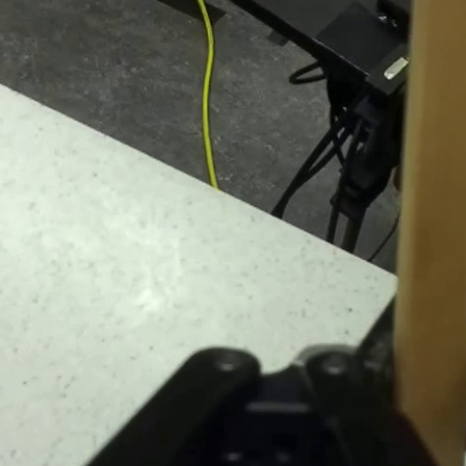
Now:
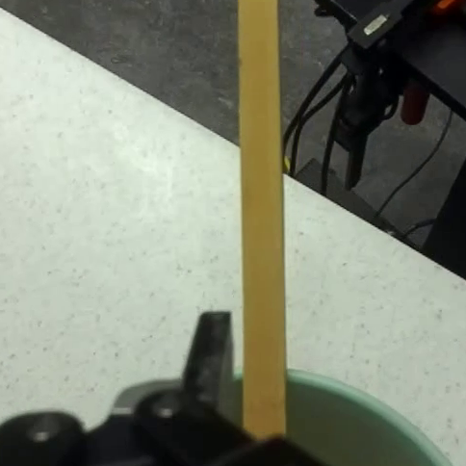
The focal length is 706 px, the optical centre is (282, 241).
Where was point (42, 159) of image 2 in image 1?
[10, 237]
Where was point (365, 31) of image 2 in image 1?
[385, 75]
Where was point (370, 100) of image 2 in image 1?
[378, 159]
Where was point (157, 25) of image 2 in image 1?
[98, 114]
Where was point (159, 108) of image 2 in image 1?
[156, 168]
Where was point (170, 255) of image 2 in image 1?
[185, 349]
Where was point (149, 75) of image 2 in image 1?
hidden
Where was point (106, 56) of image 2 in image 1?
hidden
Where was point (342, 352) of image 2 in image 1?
hidden
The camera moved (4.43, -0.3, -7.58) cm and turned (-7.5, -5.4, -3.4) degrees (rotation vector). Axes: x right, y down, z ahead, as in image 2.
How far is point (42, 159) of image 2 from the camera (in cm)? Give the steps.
Match in image 1: (10, 237)
Lens distortion: small
Corrected for the turn = (10, 237) rotated by (7.5, 5.4, 3.4) degrees = (85, 132)
Shift in x = 85 - 42 = 43 px
Pixels from centre = 85 - 282 = -197 px
Depth = (focal length × move right - pixels from centre × move ahead) / shift = (706 × 4.43 - (-197) × (-7.58)) / 43 = (3127.58 - 1493.26) / 43 = 1634.32 / 43 = 38.0 cm
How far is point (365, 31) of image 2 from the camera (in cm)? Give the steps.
Match in image 1: (385, 75)
Lens distortion: small
Corrected for the turn = (385, 75) rotated by (7.5, 5.4, 3.4) degrees = (473, -22)
Shift in x = 473 - 365 = 108 px
Pixels from centre = 473 - 282 = 191 px
Depth = (focal length × move right - pixels from centre × move ahead) / shift = (706 × 4.43 - 191 × (-7.58)) / 108 = (3127.58 - (-1447.78)) / 108 = 4575.36 / 108 = 42.4 cm
